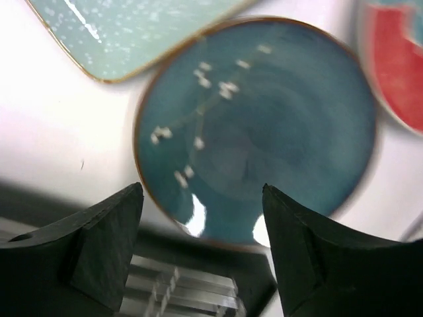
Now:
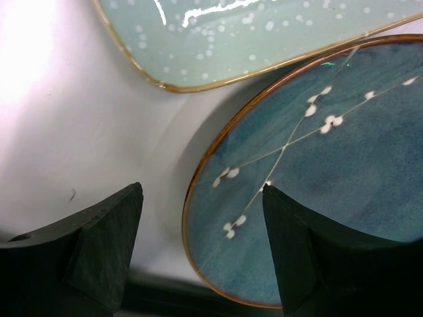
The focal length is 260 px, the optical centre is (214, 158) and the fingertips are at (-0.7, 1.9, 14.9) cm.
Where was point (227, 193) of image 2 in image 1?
[168, 149]
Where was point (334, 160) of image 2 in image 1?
[248, 119]
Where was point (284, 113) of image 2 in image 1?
[184, 86]
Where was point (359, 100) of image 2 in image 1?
[235, 68]
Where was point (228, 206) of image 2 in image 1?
[173, 159]
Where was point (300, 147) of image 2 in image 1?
[214, 111]
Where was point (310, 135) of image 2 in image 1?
[217, 101]
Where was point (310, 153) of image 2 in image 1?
[225, 115]
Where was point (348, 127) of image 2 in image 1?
[245, 90]
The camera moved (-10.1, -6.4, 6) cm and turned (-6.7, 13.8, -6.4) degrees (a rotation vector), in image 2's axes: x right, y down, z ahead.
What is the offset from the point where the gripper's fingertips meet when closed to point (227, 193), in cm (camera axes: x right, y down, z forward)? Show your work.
In image 1: (168, 149)
Lens distortion: small
Corrected for the turn = (168, 149) rotated by (6.7, -13.8, 6.4) degrees = (101, 107)
Disparity in x = 101 − 227 = -126 px
Pixels from centre = 101 − 214 = -113 px
Depth = (focal length × move right − pixels from centre × move ahead) ÷ disparity = (260 × (-10.1) − (-113) × 6) ÷ (-126) = (-2626 − (-678)) ÷ (-126) = -1948 ÷ (-126) = 15.5 cm
Right of the camera = (x − centre x) × depth ÷ focal length = (227 − 214) × 15.5 ÷ 260 = 0.8 cm
Down from the camera = (y − centre y) × depth ÷ focal length = (193 − 158) × 15.5 ÷ 260 = 2.1 cm
Offset = (right, down, depth) − fingertips = (0.8, 2.1, 15.5) − (-0.7, 1.9, 14.9) = (1.5, 0.2, 0.6) cm
Would closing now pinch that exact spot? yes
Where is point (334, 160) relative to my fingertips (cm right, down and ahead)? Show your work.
In image 1: (248, 119)
Lens distortion: small
Corrected for the turn = (248, 119) rotated by (6.7, -13.8, 6.4) degrees = (191, 88)
Disparity in x = 191 − 334 = -143 px
Pixels from centre = 191 − 214 = -23 px
Depth = (focal length × move right − pixels from centre × move ahead) ÷ disparity = (260 × (-10.1) − (-23) × 6) ÷ (-143) = (-2626 − (-138)) ÷ (-143) = -2488 ÷ (-143) = 17.4 cm
Right of the camera = (x − centre x) × depth ÷ focal length = (334 − 214) × 17.4 ÷ 260 = 8.0 cm
Down from the camera = (y − centre y) × depth ÷ focal length = (160 − 158) × 17.4 ÷ 260 = 0.1 cm
Offset = (right, down, depth) − fingertips = (8.0, 0.1, 17.4) − (-0.7, 1.9, 14.9) = (8.7, -1.8, 2.5) cm
Would closing now pinch that exact spot? no
